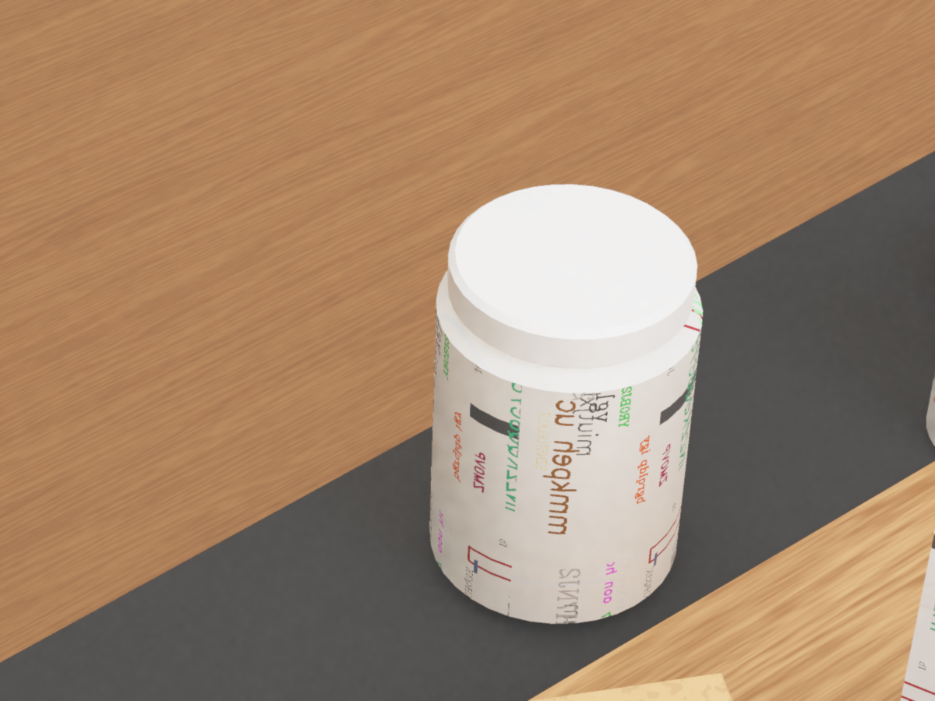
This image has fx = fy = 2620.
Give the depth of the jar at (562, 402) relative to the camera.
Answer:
About 782 mm
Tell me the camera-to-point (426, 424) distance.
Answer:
About 1838 mm
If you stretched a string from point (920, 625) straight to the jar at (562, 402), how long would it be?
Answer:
About 131 mm
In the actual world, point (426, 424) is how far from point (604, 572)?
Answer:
About 1009 mm
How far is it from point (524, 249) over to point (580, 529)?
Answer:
About 90 mm
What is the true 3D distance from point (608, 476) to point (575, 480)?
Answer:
About 11 mm
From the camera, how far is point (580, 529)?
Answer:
About 816 mm
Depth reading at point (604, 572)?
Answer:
About 832 mm
